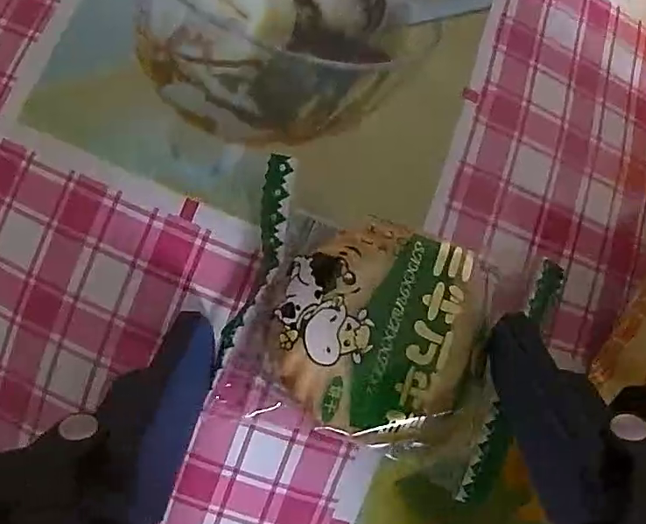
> checking depth order, the spot at pixel (41, 74) or the spot at pixel (536, 375) nearer the camera?
spot at pixel (536, 375)
> checking depth order, the spot at pixel (52, 143) or the spot at pixel (602, 300) nearer the camera?
spot at pixel (52, 143)
> does the camera sit more than 10 cm from the spot at pixel (462, 8)
Reply YES or NO.
YES
> Kindly provide the distance between the spot at pixel (41, 74) and the spot at pixel (511, 263). In centimeters, please. Just the number.
14.1
> Depth of the spot at pixel (143, 127) from the viewer? In centimeters, please. Just the number.
13.0
> Depth of the spot at pixel (511, 263) from the viewer? In centimeters, please. Just the number.
14.3
